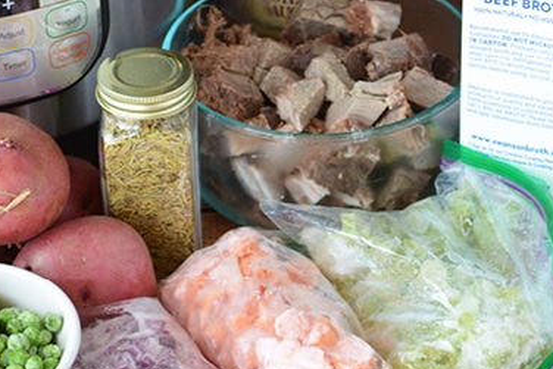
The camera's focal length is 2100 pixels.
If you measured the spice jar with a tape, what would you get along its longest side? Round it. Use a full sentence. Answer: A ruler laid along the spice jar would read about 11 centimetres.
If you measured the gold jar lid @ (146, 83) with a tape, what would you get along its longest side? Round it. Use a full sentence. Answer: A ruler laid along the gold jar lid @ (146, 83) would read about 5 centimetres.
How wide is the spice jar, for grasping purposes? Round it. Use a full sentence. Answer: The width of the spice jar is 5 centimetres.
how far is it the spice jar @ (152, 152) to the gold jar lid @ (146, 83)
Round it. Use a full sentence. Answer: Going straight from the spice jar @ (152, 152) to the gold jar lid @ (146, 83) covers 4 centimetres.
